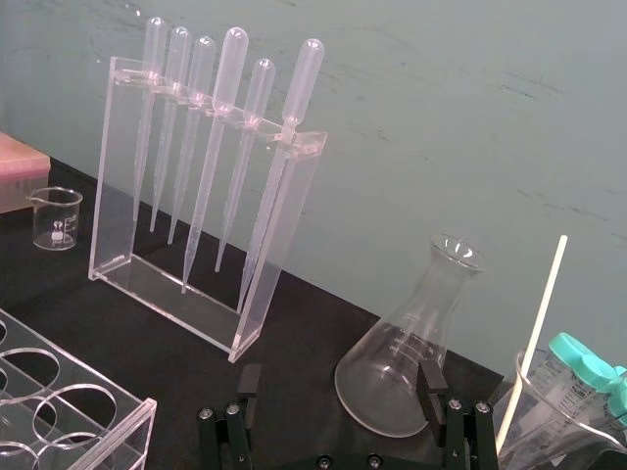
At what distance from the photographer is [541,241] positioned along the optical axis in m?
0.583

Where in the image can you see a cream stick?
(533, 338)

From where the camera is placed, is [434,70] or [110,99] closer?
[110,99]

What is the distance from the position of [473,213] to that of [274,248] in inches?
16.76

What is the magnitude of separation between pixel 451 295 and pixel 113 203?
0.277m

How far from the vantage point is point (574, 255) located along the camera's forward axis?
57.3cm

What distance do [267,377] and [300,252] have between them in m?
0.436

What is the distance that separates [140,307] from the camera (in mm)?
330

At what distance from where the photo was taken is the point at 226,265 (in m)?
0.432

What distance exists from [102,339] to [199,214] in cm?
11.9

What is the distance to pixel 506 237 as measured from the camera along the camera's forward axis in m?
0.598

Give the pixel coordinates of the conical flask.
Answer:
(416, 357)

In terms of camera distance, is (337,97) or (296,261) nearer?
(337,97)

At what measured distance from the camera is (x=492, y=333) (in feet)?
2.140

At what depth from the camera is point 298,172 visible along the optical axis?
267 millimetres

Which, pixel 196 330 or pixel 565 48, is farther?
pixel 565 48

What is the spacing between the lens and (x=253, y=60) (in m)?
0.660

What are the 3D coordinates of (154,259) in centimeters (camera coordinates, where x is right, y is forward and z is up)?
(-17.0, 40.1, -2.0)

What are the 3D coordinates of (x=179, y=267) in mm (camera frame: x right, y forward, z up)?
(-145, 405, -28)
